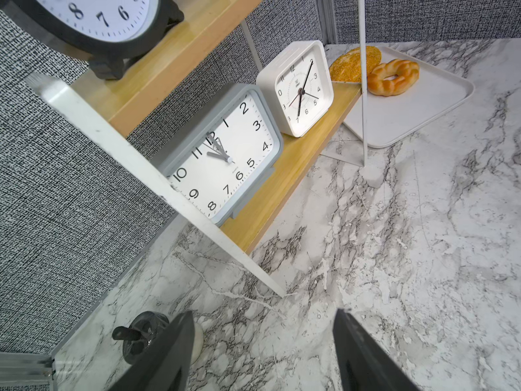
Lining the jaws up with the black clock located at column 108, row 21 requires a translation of 4 inches left and 5 inches up.
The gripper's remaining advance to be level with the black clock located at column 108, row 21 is 5 inches.
